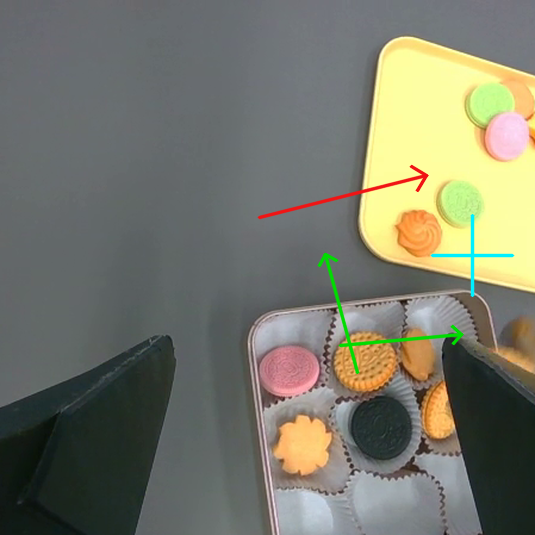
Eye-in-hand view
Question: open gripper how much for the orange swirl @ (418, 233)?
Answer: 0.039 m

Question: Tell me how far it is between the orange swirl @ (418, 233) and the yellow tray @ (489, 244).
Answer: 0.078 m

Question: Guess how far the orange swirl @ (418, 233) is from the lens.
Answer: 0.397 m

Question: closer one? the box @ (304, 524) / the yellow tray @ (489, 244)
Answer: the box

